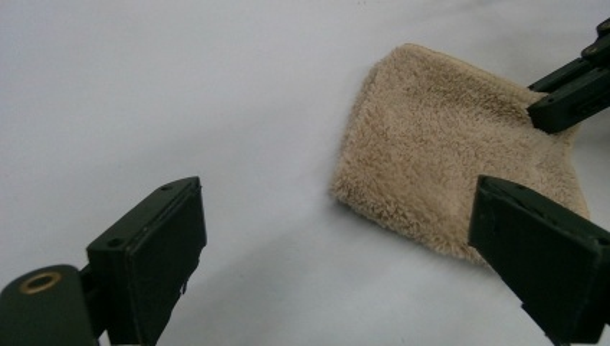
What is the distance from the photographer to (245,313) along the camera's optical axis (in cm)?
12.7

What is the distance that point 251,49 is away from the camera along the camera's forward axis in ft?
0.730

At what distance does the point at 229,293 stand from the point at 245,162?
0.223 ft

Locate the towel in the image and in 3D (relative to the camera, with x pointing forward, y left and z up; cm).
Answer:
(445, 157), at (18.1, -8.1, 0.9)

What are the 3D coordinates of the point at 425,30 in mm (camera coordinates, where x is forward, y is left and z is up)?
(271, -105, 124)

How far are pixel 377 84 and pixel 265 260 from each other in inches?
5.21

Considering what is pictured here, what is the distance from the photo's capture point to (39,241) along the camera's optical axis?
13.1cm

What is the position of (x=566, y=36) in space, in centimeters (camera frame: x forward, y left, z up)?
(30.3, -25.5, 13.3)

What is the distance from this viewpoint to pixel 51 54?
0.191m

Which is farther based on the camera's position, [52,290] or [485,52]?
[485,52]

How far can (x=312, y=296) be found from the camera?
0.135 metres

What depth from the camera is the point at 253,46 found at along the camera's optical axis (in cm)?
22.4

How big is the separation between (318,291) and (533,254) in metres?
0.087

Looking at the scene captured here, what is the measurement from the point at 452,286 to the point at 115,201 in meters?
0.163

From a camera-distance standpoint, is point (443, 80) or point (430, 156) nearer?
point (430, 156)

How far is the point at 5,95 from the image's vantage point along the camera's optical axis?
0.169 m

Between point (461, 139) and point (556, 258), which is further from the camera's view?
point (461, 139)

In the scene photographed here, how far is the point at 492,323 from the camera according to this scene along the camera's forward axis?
13.9 centimetres
